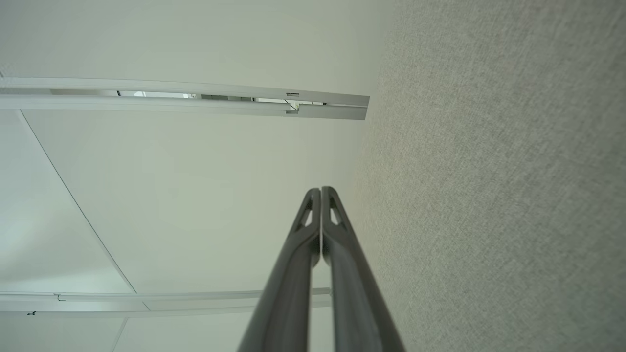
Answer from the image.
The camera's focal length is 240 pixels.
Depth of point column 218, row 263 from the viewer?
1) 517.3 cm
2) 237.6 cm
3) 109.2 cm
3
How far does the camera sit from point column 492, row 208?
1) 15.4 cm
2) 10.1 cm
1
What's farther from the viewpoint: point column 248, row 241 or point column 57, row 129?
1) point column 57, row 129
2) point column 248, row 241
2
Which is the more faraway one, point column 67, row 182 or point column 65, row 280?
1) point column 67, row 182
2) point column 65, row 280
2
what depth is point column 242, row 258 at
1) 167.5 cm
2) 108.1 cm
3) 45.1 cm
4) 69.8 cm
2
